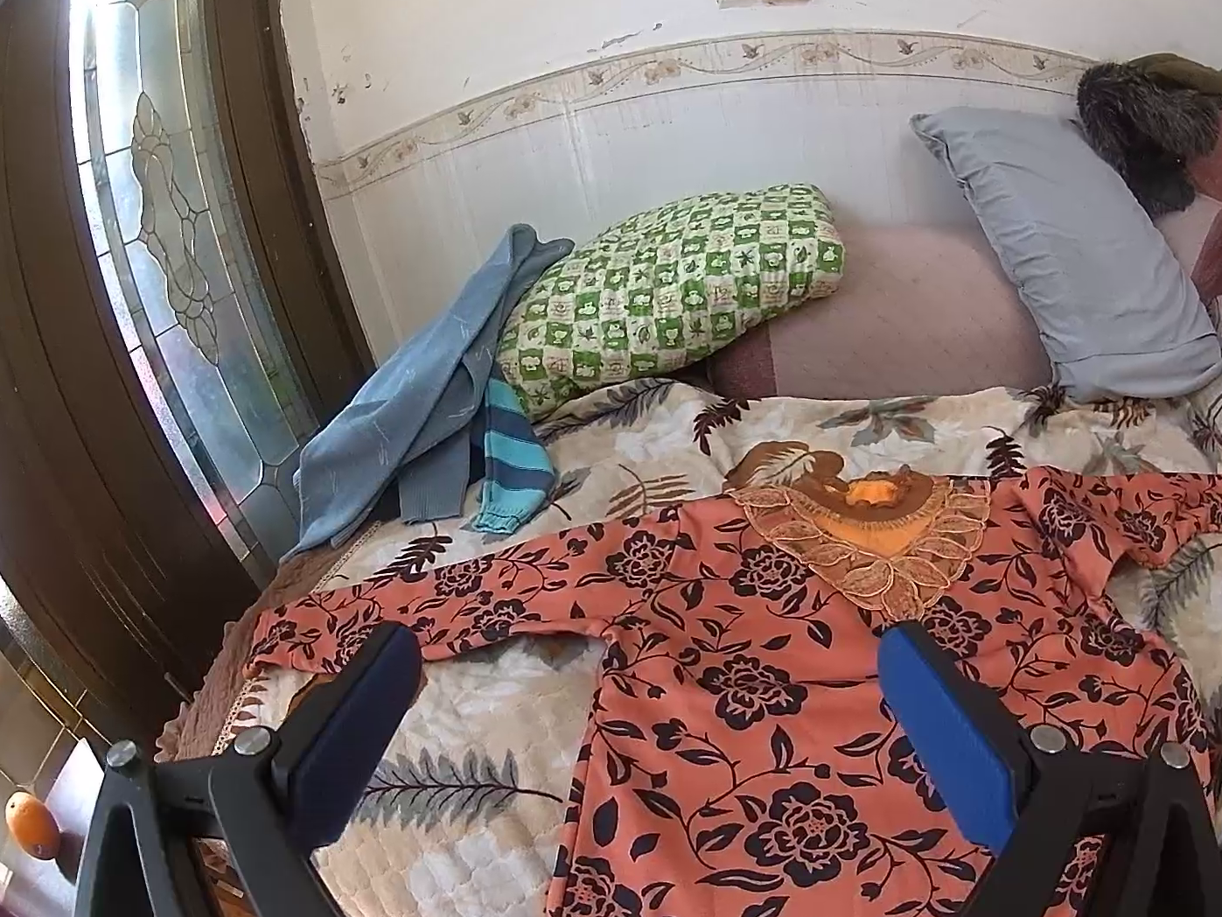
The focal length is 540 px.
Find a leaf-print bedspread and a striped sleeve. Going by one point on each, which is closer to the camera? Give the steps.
Leaf-print bedspread: at (491, 707), depth ≈ 38.3 cm
Striped sleeve: at (510, 471), depth ≈ 66.6 cm
Comparison: 38.3 < 66.6
Closer to the camera: leaf-print bedspread
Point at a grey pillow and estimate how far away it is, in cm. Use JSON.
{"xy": [1069, 253], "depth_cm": 53.7}
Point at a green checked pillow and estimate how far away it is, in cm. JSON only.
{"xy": [675, 287], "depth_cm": 69.1}
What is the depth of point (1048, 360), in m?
0.639
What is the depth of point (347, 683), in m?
0.081
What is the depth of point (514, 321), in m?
0.728
